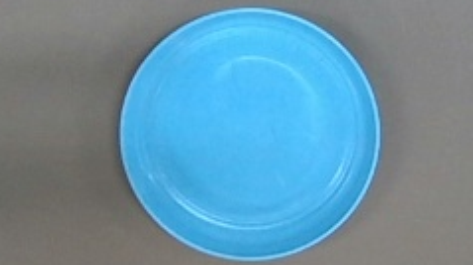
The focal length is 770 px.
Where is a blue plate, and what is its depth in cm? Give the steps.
Pixel: (250, 117)
Opposite edges: (121, 134), (378, 134)
Apparent size = 378 - 121 = 257 px
Physical size ≈ 19.7 cm
Distance from the camera = focal length × physical size / apparent size = 770 × 19.7 / 257 = 59.0 cm
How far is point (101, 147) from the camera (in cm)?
61.3
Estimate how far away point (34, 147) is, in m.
0.614
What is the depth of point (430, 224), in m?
0.618
